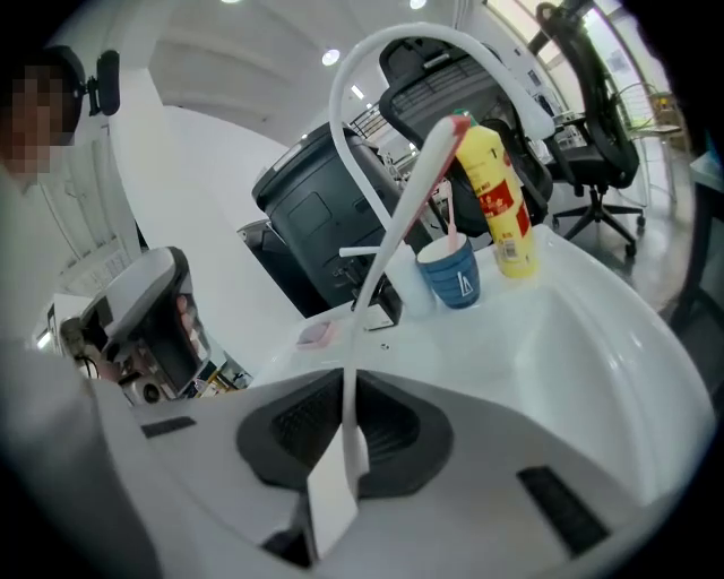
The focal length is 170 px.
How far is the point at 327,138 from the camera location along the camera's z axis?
19.07 inches

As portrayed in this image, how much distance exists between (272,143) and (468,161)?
329.7 centimetres

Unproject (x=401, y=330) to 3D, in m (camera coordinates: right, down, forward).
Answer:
(0.078, 0.073, 0.286)

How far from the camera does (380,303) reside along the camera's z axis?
283 millimetres

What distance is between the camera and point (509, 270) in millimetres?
194

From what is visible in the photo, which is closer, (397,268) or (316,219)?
(397,268)

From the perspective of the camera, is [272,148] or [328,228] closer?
[328,228]

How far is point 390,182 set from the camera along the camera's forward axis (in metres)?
0.580

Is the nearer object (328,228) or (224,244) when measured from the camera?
(224,244)

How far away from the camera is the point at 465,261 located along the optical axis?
187mm

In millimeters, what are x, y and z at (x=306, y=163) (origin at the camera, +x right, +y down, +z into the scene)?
(-183, -462, 538)

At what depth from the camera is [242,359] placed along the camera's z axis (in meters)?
0.482

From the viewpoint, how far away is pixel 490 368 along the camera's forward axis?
147 millimetres

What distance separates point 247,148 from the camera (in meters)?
1.689

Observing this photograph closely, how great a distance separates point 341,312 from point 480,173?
40.8 cm

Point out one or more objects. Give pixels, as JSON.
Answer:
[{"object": "handle", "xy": [389, 238]}]

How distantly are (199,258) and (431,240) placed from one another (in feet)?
2.689

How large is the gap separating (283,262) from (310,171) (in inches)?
22.76
